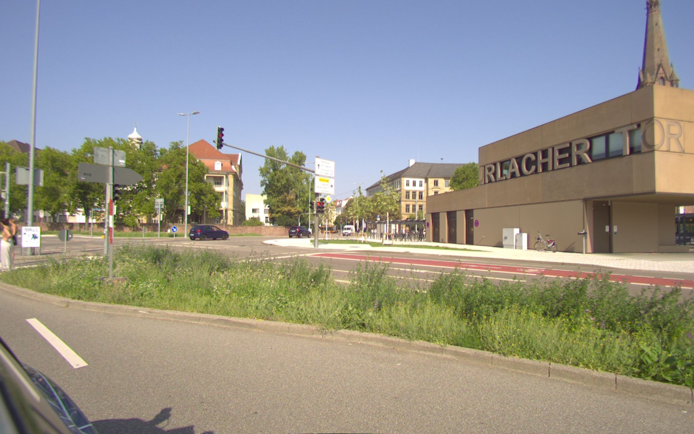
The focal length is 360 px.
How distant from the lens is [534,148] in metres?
22.5

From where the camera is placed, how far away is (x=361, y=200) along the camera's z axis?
3592 centimetres

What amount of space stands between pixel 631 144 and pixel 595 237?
4996mm

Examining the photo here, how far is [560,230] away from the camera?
2050cm

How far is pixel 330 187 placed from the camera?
25.6 m

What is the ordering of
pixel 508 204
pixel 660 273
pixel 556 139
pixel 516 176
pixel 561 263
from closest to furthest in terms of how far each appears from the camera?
pixel 660 273, pixel 561 263, pixel 556 139, pixel 508 204, pixel 516 176

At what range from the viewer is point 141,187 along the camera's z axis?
234 feet

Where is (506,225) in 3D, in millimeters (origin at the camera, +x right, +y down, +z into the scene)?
(11423, 622, 25003)

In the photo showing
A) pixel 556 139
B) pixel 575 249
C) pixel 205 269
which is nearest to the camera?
pixel 205 269

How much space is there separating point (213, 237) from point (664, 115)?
108 ft

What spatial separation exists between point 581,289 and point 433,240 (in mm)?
27310

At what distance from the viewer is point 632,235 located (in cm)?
1966

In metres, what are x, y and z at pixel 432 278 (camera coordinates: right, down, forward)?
(2.64, 1.79, 10.53)

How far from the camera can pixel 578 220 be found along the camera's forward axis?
19.4 meters

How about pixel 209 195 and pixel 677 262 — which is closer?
pixel 677 262

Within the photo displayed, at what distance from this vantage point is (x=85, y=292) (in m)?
6.88

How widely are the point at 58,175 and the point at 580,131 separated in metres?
85.4

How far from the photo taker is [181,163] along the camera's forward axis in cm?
7454

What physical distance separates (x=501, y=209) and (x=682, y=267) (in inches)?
485

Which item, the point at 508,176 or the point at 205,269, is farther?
the point at 508,176

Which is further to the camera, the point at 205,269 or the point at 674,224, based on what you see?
the point at 674,224

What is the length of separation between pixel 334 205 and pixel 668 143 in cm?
2927

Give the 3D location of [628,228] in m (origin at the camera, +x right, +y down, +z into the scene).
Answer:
(15.61, 0.69, 19.62)
